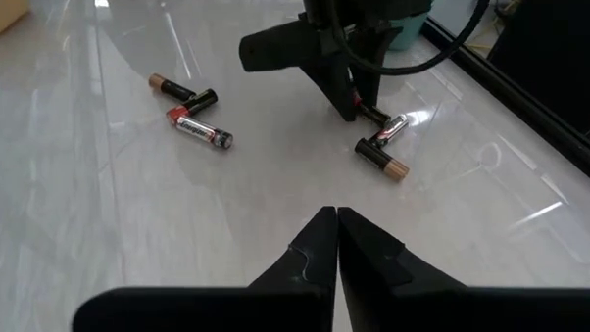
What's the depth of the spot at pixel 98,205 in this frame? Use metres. around 0.234 m
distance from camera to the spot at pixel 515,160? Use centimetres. around 29.5 cm
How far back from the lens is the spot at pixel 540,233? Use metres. around 0.246 m
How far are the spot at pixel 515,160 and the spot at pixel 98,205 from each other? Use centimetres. around 36.0 cm
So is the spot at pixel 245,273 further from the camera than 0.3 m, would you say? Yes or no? no
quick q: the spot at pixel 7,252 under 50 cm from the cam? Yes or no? yes
